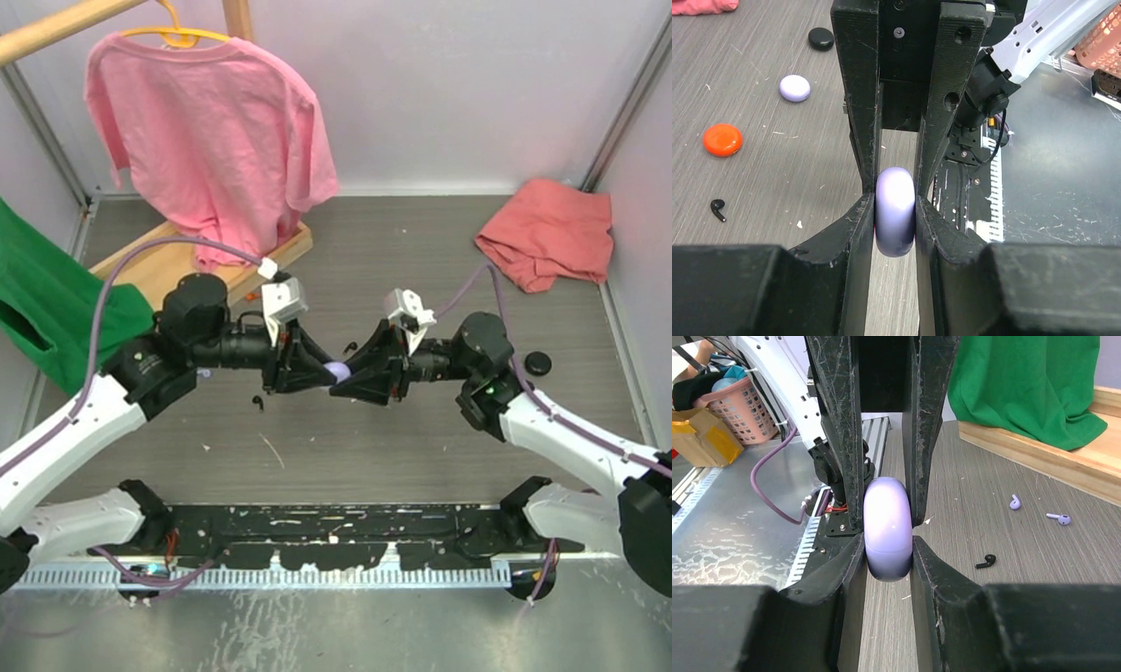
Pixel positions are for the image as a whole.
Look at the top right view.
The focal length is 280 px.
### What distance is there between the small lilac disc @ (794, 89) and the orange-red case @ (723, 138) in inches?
I get 5.3 inches.

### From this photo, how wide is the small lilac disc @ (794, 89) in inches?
Approximately 2.0 inches.

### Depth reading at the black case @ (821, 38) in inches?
Looks like 20.2 inches.

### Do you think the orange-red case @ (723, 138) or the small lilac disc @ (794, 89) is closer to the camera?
That would be the orange-red case.

